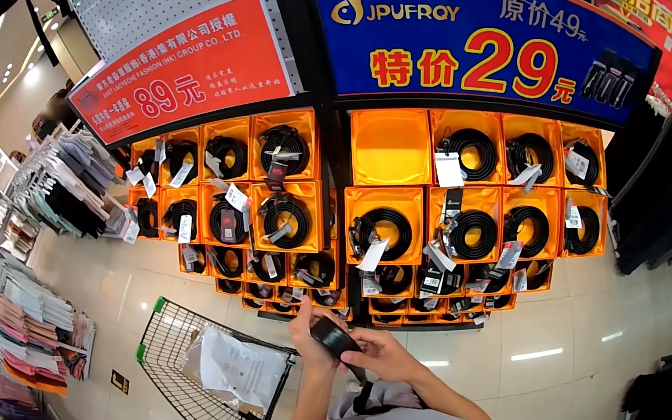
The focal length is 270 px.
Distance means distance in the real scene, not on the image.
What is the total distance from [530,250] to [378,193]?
347 mm

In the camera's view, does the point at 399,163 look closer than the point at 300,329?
No

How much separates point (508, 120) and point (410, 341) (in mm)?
1382

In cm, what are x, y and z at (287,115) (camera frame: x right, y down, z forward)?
(-10.3, -20.2, 54.5)

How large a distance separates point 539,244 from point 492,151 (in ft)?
0.72

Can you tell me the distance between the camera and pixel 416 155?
0.53 meters

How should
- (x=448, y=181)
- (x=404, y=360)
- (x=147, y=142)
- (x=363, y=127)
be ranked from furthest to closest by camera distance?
(x=147, y=142) > (x=363, y=127) > (x=448, y=181) > (x=404, y=360)

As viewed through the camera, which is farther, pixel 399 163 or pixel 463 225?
pixel 399 163

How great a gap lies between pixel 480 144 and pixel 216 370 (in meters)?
1.27

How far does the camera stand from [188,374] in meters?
1.01

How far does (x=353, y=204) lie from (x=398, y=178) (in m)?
0.11

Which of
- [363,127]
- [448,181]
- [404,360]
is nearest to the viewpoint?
[404,360]

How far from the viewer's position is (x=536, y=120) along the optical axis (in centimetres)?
44.0

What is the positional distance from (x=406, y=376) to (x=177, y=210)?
2.113ft

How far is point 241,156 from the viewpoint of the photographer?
0.57m

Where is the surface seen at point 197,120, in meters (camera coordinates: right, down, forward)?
(-0.320, -0.209, 0.544)

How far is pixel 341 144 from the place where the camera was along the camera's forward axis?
1.617 ft

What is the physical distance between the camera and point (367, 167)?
0.54 metres

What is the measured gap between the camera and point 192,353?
106.2 cm

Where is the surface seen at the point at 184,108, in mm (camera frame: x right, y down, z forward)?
(-310, -212, 462)

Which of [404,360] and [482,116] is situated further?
[482,116]

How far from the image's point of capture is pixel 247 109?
50.3 cm

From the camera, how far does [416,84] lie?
36.6cm
